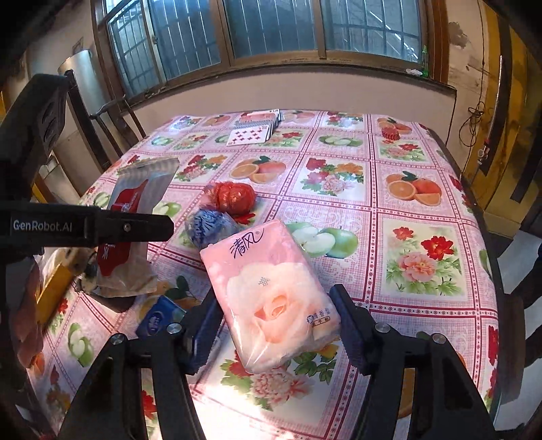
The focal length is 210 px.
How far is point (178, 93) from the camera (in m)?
1.177
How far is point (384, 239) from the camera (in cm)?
20.5
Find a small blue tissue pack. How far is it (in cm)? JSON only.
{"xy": [158, 318], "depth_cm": 15.5}
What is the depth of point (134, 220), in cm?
10.6
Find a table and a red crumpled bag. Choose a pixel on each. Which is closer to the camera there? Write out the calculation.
Table: pixel (423, 304), depth ≈ 14.6 cm
Red crumpled bag: pixel (234, 196), depth ≈ 24.4 cm
Depths: 14.6 < 24.4
Answer: table
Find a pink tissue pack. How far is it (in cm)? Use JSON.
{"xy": [271, 290], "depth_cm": 10.1}
